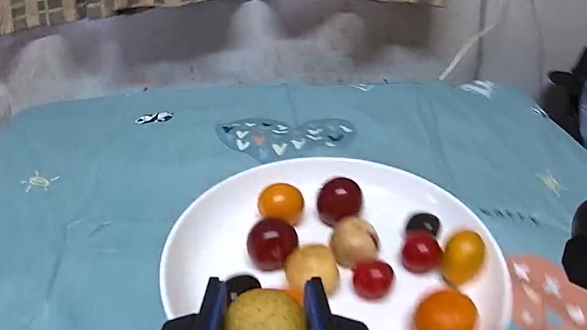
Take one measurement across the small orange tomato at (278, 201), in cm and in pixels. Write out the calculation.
True span ≈ 3.8 cm
Edges: (258, 196), (303, 207)
Span in the image = √((303 - 258)² + (207 - 196)²) = 46 px
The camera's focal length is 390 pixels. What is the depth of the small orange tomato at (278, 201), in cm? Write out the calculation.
Distance from the camera = focal length · true span / span in the image = 390 · 3.8 / 46 = 32.2 cm
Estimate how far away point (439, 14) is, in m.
0.935
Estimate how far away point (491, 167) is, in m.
0.391
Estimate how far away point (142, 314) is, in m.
0.260
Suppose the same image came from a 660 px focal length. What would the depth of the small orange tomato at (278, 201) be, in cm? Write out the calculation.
Distance from the camera = focal length · true span / span in the image = 660 · 3.8 / 46 = 54.5 cm
